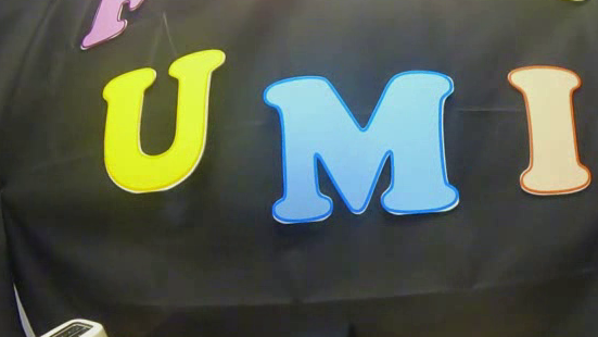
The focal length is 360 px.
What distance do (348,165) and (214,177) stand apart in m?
0.257

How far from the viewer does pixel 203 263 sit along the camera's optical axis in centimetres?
65.2

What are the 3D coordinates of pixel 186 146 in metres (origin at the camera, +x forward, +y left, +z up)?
(0.667, 0.227, 0.056)

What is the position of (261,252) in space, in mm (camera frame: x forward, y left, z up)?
(629, 75, -173)

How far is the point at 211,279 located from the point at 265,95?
412mm

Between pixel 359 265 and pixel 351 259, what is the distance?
0.068 ft

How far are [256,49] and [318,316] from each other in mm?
569

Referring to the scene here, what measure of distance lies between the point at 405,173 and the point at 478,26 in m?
0.377

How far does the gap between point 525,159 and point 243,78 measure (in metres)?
0.563

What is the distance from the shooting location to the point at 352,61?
0.621 m

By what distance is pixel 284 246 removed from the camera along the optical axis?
620 mm

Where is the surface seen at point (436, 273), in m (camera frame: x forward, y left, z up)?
(0.556, -0.242, -0.211)

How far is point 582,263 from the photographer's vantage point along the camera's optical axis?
1.591ft

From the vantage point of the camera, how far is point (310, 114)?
2.059ft

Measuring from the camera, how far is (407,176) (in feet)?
1.914

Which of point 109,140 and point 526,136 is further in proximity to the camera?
point 109,140

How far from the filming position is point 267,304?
61.9 cm

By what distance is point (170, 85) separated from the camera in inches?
27.29

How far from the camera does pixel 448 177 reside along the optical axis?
56.7cm
